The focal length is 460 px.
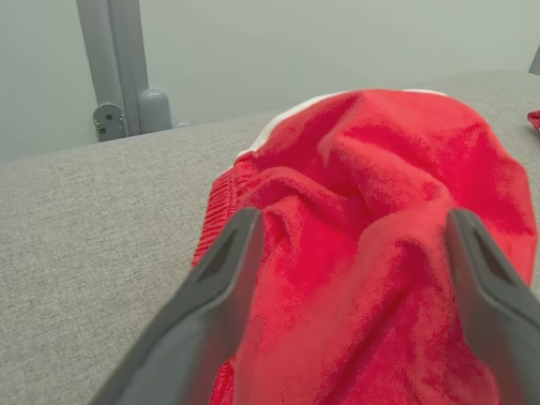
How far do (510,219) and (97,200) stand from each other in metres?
0.23

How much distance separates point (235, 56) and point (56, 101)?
253 millimetres

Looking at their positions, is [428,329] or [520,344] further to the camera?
[428,329]

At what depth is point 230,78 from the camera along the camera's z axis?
727mm

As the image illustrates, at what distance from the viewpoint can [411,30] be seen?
83.4cm

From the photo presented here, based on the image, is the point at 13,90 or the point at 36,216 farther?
the point at 13,90

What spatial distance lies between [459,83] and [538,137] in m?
0.14

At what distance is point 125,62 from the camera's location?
0.64 m

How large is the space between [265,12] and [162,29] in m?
0.15

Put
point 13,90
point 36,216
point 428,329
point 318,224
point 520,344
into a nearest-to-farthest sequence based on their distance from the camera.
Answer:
1. point 520,344
2. point 428,329
3. point 318,224
4. point 36,216
5. point 13,90

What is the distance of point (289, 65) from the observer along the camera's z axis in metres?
0.76

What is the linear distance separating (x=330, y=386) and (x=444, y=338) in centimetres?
2.8

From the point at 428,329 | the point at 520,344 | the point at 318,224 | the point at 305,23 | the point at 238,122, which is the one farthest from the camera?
the point at 305,23

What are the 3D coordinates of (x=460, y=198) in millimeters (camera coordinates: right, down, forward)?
(58, -1, 133)

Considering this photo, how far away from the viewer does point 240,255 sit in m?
0.09

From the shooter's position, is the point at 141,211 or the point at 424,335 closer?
the point at 424,335

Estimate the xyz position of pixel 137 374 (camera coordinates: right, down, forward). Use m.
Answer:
(-0.019, 0.025, 0.069)

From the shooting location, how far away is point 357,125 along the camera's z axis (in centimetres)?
14.1

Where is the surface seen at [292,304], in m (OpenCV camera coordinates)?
(0.006, 0.028, 0.128)

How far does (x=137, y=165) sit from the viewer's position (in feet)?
1.05

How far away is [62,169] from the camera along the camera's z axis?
31.9 cm

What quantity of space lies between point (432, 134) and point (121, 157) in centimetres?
24.9

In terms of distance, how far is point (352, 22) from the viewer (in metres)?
0.77
